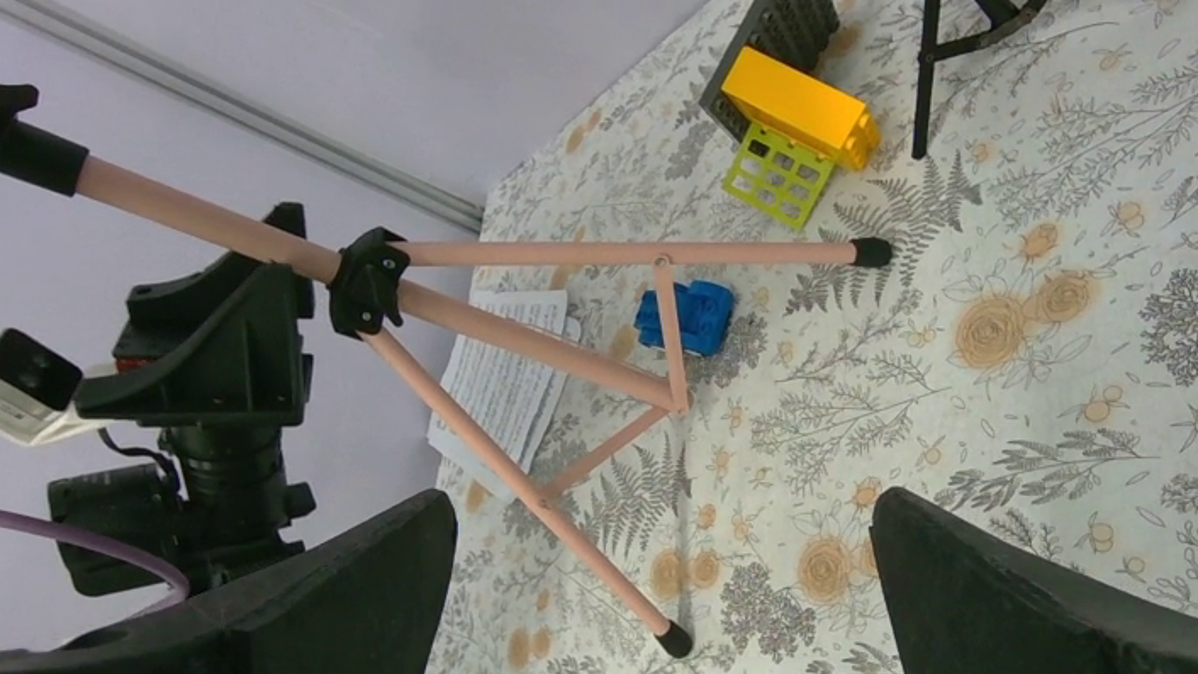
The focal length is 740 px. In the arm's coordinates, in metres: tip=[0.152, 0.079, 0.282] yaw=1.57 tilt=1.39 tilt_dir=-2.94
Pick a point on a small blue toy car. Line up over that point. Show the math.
Small blue toy car: pixel (703, 297)
Spot straight below the gripper: (1150, 629)
Error right in the picture: about -0.242 m
Error up in the picture: about 0.278 m
Picture right, in the arm's axes = (cos(yaw), sin(yaw)) = (cos(1.57), sin(1.57)) = (0.001, 1.000)
Picture up, in the arm's axes = (-sin(yaw), cos(yaw)) = (-1.000, 0.001)
Move = error right * picture right + error up * picture up = -0.242 * (0.001, 1.000) + 0.278 * (-1.000, 0.001) = (-0.278, -0.242) m
Target = tip + move = (0.152, 0.079) + (-0.278, -0.242) = (-0.126, -0.163) m
Length of the move = sqrt((-0.278)^2 + (-0.242)^2) = 0.369 m
Lined up before the move (within 0.02 m)? 0.369 >= 0.02, so no
